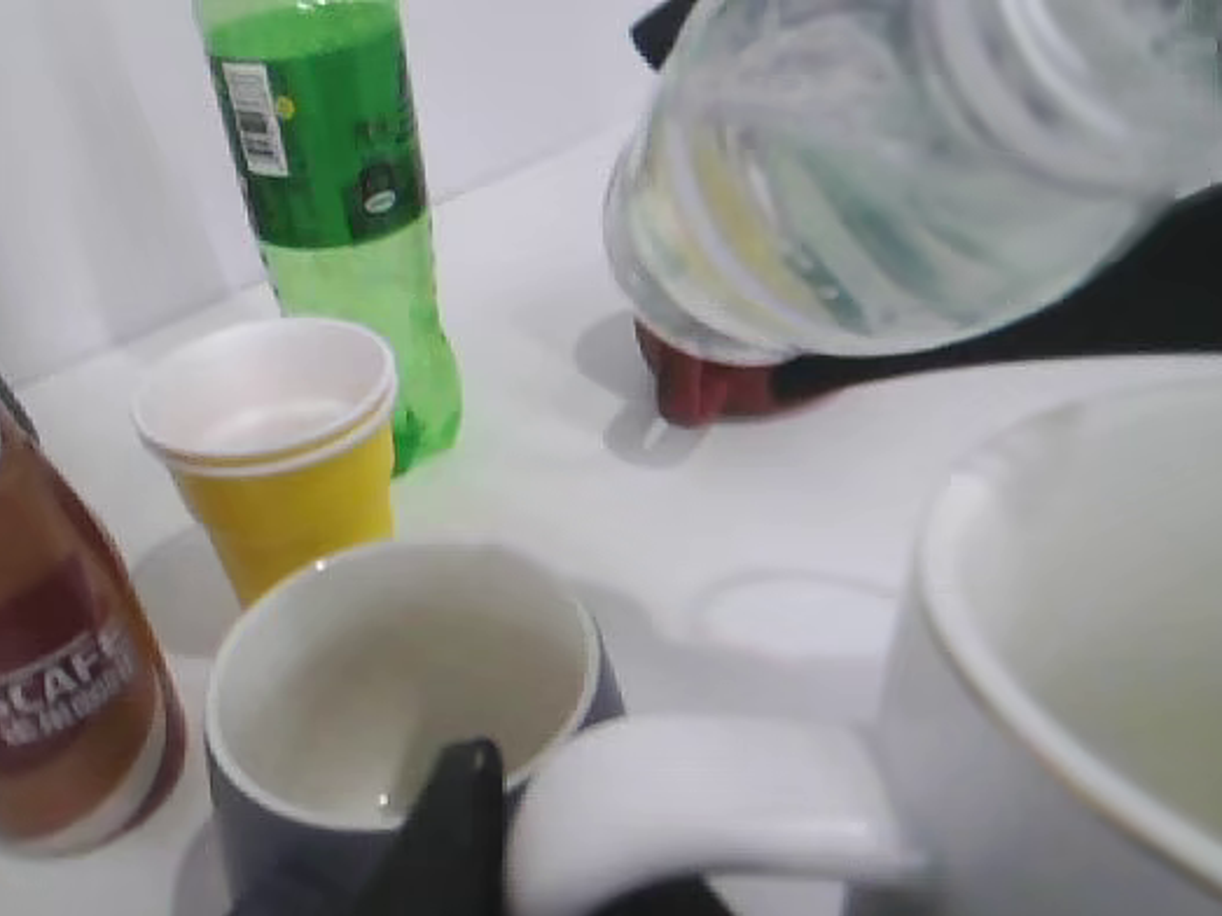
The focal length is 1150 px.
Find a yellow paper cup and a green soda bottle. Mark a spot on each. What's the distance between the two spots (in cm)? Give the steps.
Yellow paper cup: pixel (281, 456), depth ≈ 29.7 cm
Green soda bottle: pixel (328, 211), depth ≈ 36.4 cm
Offset across the image ≈ 8.1 cm
Depth offset = 36.4 - 29.7 = 6.7 cm
Distance = sqrt(offset across the image^2 + depth offset^2) = sqrt(8.1^2 + 6.7^2) = 10.5 cm
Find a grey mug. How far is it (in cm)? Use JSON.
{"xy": [398, 704], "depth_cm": 26.2}
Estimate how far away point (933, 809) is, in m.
0.08
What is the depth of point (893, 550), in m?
0.36
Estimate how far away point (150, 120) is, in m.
0.51
